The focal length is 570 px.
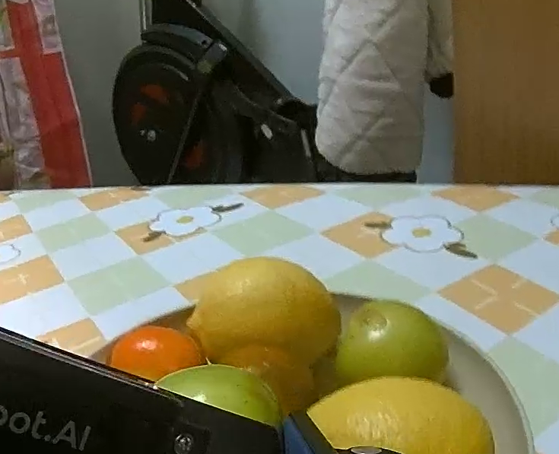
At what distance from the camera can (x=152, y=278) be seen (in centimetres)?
36.4

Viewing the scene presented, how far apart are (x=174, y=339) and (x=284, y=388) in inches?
2.49

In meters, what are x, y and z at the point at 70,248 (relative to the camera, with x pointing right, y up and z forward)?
(-0.160, -0.015, 0.415)

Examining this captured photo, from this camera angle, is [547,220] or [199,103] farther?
[199,103]

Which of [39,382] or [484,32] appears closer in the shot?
[39,382]

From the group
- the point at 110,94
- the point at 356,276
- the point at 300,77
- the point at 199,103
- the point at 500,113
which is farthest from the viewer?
the point at 110,94

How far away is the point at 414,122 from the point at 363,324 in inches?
25.13

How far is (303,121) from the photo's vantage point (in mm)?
1008

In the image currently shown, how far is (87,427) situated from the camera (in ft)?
0.24

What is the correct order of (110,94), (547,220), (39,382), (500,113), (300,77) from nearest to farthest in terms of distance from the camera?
(39,382) → (547,220) → (500,113) → (300,77) → (110,94)

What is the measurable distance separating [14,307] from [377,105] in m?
0.58

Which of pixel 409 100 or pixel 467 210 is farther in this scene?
pixel 409 100

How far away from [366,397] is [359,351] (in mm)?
49

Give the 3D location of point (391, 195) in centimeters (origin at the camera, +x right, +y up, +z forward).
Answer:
(9.0, 2.7, 45.3)

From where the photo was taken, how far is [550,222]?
1.266 feet

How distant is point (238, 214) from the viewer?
44.2 cm

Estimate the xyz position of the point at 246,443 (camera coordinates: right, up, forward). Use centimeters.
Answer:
(-0.7, -4.7, 11.8)

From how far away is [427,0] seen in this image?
70.9cm

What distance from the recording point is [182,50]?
4.096 ft

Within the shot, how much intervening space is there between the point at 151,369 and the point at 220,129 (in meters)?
1.10

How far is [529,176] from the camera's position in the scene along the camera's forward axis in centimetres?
56.9

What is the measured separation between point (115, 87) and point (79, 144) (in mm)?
319

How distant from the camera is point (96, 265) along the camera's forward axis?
0.39 meters
